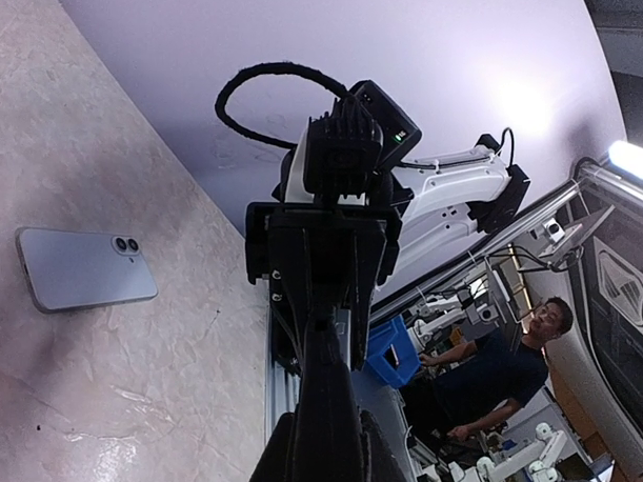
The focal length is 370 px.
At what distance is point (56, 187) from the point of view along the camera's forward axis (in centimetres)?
28.7

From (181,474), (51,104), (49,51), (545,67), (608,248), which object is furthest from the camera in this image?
(608,248)

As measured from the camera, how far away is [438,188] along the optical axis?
0.391 metres

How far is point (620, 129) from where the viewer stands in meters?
0.713

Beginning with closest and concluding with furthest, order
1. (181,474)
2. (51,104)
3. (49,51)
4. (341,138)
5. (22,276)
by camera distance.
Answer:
(341,138) < (22,276) < (181,474) < (51,104) < (49,51)

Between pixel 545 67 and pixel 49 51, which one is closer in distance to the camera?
pixel 49 51

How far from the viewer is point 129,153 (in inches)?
17.81

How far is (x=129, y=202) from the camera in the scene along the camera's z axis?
1.294 feet

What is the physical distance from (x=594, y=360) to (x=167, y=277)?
5297 mm

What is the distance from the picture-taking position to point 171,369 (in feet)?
1.015

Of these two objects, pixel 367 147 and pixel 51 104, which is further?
pixel 51 104

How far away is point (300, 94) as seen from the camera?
0.637 metres

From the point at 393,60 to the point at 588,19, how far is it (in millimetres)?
506

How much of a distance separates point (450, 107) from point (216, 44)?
45.6cm

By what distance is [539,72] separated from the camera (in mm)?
637

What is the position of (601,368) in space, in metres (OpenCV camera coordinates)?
(3.621, 1.644, 3.655)

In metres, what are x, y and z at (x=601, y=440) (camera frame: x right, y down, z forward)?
(3.682, 2.608, 3.402)

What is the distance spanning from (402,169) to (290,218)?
17.5 centimetres

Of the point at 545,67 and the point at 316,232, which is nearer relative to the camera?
the point at 316,232

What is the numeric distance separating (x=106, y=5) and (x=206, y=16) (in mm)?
204

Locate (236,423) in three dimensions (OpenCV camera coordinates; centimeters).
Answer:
(-8.7, 18.7, 34.4)

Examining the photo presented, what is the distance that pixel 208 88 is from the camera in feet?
1.987

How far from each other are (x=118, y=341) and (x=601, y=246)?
424.3cm
